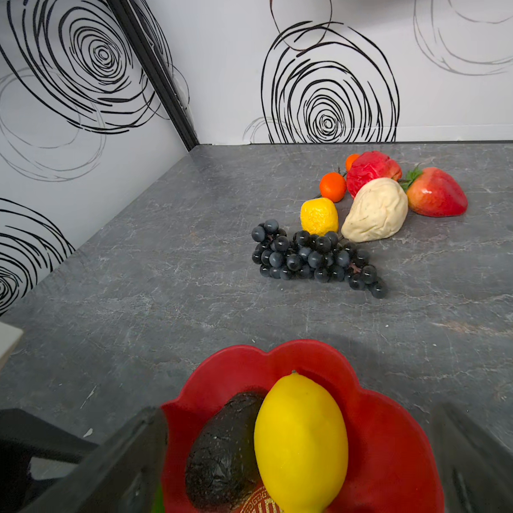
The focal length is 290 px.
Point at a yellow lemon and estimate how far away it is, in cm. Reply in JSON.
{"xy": [302, 443], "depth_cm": 19.2}
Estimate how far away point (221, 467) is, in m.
0.203
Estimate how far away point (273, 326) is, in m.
0.339
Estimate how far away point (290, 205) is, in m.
0.490
